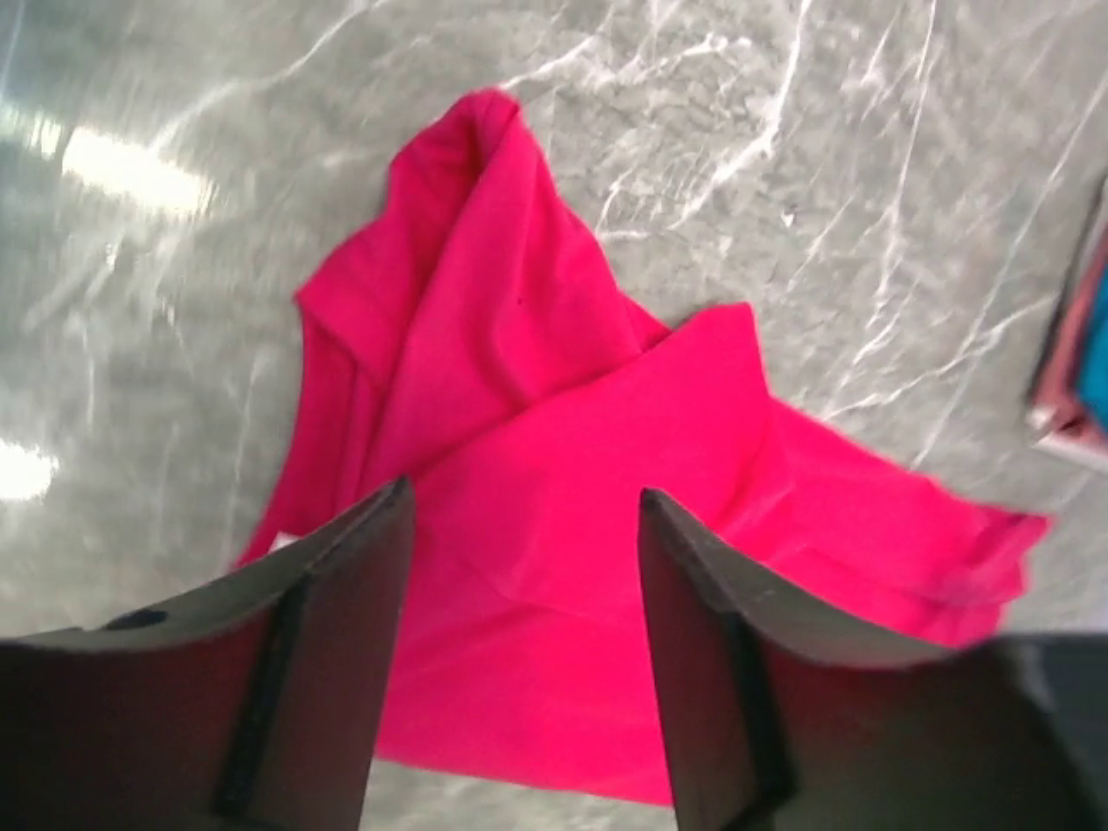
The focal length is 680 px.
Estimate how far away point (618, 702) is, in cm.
34.5
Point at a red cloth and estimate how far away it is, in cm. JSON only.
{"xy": [482, 364], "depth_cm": 26.7}
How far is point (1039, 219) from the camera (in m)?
0.48
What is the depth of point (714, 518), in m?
0.34
